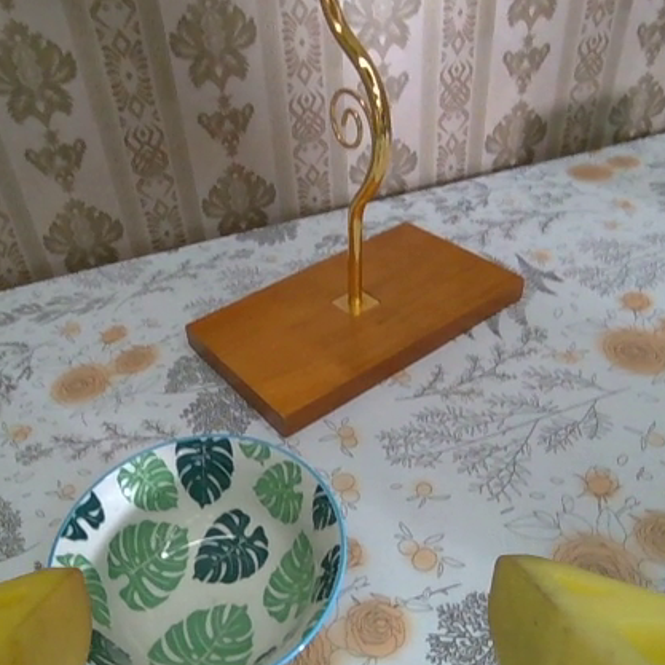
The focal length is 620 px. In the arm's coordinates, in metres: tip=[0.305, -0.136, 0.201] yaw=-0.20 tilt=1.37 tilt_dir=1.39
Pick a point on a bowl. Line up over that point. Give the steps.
Bowl: at (204, 543)
Where the gripper would land: below the image
Offset right in the image ≈ -0.054 m
Offset up in the image ≈ 0.136 m
Image right, in the arm's axes = (cos(yaw), sin(yaw)) = (cos(-0.20), sin(-0.20)) = (0.980, -0.199)
Image up, in the arm's axes = (-sin(yaw), cos(yaw)) = (0.199, 0.980)
Move = offset right × image right + offset up × image up = -0.054 × (0.980, -0.199) + 0.136 × (0.199, 0.980) = (-0.026, 0.144) m
New position = tip + move = (0.305, -0.136) + (-0.026, 0.144) = (0.279, 0.008) m
Distance to move = √((-0.026)² + 0.144²) = 0.146 m
Lined up before the move (within 0.02 m)? 0.146 ≥ 0.02, so no
